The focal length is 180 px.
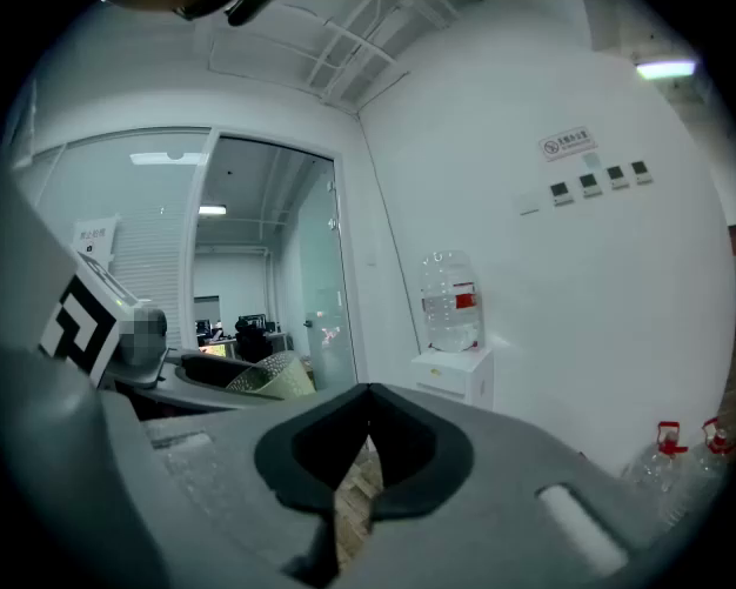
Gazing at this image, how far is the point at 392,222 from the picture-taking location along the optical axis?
48.74 inches

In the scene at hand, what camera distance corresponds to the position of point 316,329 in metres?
1.67

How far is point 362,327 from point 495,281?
86.7cm

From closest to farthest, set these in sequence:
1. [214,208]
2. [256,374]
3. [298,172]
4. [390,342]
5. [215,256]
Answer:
[256,374]
[390,342]
[214,208]
[298,172]
[215,256]

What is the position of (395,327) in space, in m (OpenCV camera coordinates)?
(0.199, 0.238, 1.254)

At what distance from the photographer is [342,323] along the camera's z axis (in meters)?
1.27

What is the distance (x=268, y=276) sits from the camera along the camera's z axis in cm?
393.1

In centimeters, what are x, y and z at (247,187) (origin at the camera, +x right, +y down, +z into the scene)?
(-228.3, -202.0, 268.1)

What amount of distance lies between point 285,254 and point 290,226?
683 mm

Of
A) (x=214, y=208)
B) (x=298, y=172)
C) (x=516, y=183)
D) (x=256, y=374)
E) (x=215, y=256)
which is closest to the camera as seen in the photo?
(x=256, y=374)

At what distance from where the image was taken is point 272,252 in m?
3.96

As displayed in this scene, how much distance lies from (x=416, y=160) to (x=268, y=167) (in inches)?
111.62

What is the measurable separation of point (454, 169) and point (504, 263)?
60.5cm

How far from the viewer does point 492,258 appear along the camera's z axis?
2.452ft

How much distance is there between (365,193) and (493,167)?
99.1cm

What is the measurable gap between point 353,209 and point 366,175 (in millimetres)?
417

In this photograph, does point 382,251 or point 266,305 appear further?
point 266,305

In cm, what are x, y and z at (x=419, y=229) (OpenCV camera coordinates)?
(32.5, -41.2, 106.5)

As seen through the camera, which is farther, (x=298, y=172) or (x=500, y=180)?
(x=298, y=172)

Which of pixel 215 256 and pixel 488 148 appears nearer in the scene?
pixel 488 148

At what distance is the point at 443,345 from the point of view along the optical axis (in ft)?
2.48

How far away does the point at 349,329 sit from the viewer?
1192mm

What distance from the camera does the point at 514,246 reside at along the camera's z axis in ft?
2.16
